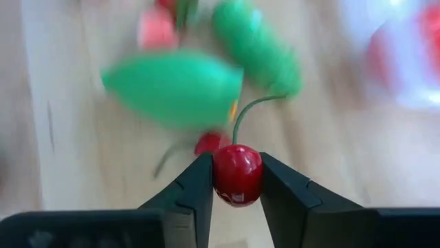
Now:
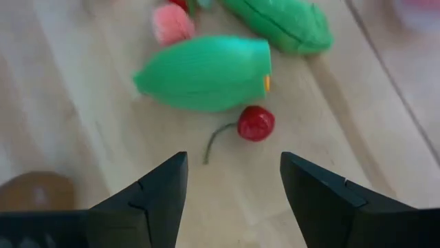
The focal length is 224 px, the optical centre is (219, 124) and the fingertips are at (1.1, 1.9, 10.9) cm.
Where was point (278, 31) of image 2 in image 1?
[254, 63]
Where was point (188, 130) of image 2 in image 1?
[145, 140]
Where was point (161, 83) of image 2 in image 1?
[128, 87]
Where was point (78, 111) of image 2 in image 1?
[32, 93]
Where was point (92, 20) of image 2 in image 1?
[78, 12]
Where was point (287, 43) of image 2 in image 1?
[261, 79]
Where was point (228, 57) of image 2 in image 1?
[200, 78]
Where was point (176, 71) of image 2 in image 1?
[146, 79]
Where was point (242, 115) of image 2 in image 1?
[203, 137]
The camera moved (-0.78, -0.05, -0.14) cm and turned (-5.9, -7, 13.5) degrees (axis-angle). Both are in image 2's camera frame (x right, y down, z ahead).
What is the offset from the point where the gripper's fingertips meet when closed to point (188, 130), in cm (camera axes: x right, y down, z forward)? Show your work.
In image 1: (145, 140)
Lens distortion: small, but there's too little parallax to triangulate reliably
Depth by eye ≈ 16.7 cm
Right of the camera = (x - centre x) · depth / focal length = (188 - 219) · 16.7 / 224 = -2.3 cm
Down from the camera = (y - centre y) · depth / focal length = (130 - 124) · 16.7 / 224 = 0.4 cm
From the fingertips = (right, down, depth) - fingertips = (-2.3, 0.4, 16.7) - (1.1, 1.9, 10.9) = (-3.4, -1.5, 5.8) cm
Would the fingertips close on that exact spot? no
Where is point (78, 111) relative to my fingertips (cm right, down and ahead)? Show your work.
In image 1: (32, 93)
Lens distortion: small, but there's too little parallax to triangulate reliably
Depth by eye ≈ 17.9 cm
Right of the camera = (x - centre x) · depth / focal length = (78 - 219) · 17.9 / 224 = -11.3 cm
Down from the camera = (y - centre y) · depth / focal length = (111 - 124) · 17.9 / 224 = -1.0 cm
From the fingertips = (right, down, depth) - fingertips = (-11.3, -1.0, 17.9) - (1.1, 1.9, 10.9) = (-12.4, -2.9, 7.0) cm
Would the fingertips close on that exact spot? no
